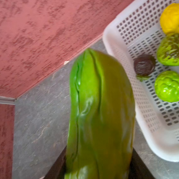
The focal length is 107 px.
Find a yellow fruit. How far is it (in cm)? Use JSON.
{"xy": [176, 17], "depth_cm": 26.2}
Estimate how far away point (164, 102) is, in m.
0.29
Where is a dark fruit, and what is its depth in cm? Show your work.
Position in the image: (144, 66)
Endpoints: (133, 66), (154, 66)
Apparent size = 154 - 133 = 21 px
Actual size ≈ 5.5 cm
Depth = focal length × actual size / apparent size = 107 × 5.5 / 21 = 28.0 cm
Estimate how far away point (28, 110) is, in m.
0.66
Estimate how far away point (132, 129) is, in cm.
7.1
